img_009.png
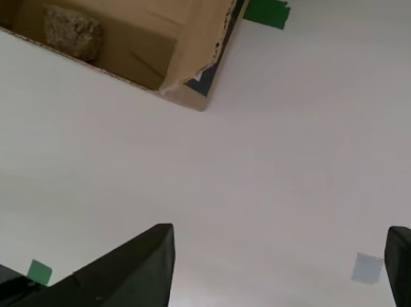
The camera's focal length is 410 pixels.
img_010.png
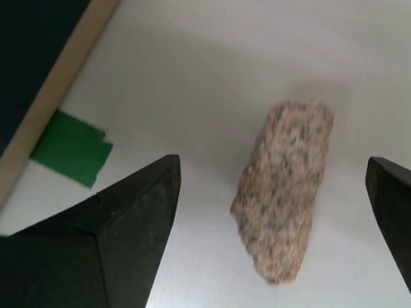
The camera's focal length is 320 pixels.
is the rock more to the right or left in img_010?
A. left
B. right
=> B
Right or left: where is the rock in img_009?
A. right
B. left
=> B
